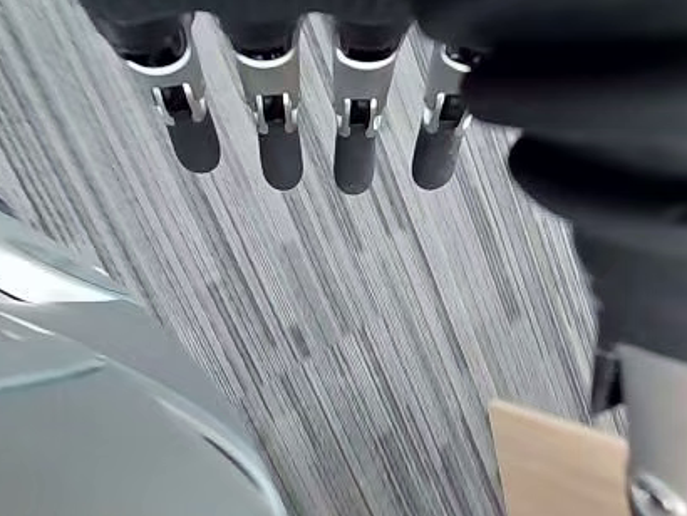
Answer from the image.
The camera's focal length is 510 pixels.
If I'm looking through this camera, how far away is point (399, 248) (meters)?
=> 0.748 meters
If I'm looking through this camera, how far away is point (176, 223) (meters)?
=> 0.586 meters
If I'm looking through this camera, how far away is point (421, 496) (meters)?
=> 0.759 meters
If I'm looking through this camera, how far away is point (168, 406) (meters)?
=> 0.111 meters
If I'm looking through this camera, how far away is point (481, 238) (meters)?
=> 0.828 meters
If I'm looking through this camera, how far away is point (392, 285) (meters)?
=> 0.739 meters
